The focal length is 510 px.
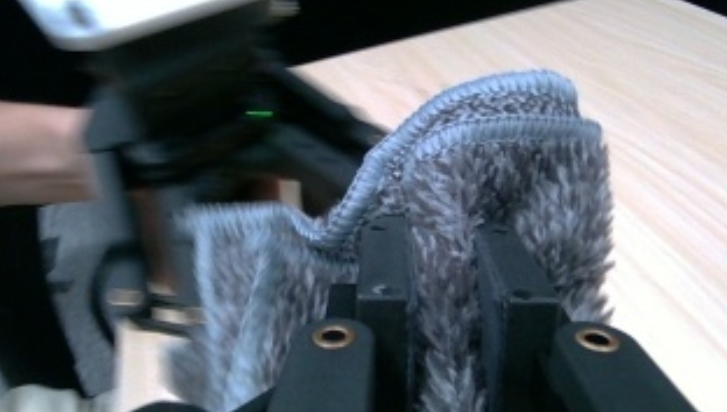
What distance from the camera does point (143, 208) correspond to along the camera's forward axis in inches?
6.56

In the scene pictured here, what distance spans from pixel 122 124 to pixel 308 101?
0.061m

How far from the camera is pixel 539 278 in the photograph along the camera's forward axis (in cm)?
7.6

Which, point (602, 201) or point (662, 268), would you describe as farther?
point (662, 268)

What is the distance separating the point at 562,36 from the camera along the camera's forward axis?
516 millimetres

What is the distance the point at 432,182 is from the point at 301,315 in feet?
0.117

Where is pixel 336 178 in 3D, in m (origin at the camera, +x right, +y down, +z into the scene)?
(-0.009, -0.009, 0.174)

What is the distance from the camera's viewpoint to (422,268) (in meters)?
0.091

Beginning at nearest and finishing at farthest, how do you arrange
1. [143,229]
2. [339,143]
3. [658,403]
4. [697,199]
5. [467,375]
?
[658,403]
[467,375]
[143,229]
[339,143]
[697,199]

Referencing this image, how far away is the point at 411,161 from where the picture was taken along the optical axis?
10.0cm

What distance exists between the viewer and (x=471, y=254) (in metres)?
0.091

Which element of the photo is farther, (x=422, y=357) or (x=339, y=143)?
(x=339, y=143)

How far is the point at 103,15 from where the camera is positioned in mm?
116

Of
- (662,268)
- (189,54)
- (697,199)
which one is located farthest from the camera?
(697,199)

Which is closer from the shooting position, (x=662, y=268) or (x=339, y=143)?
(x=339, y=143)

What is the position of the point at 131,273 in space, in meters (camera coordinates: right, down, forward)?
(-0.067, 0.020, 0.150)

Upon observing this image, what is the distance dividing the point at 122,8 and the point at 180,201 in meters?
0.064

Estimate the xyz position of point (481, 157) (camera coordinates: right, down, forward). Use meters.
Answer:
(0.022, -0.009, 0.095)

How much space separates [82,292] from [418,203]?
1293 mm

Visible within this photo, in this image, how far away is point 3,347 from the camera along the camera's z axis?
0.441 metres

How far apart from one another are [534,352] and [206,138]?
5.05 inches

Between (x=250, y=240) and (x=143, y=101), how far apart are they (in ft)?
0.186

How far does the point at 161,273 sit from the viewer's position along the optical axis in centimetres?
15.9
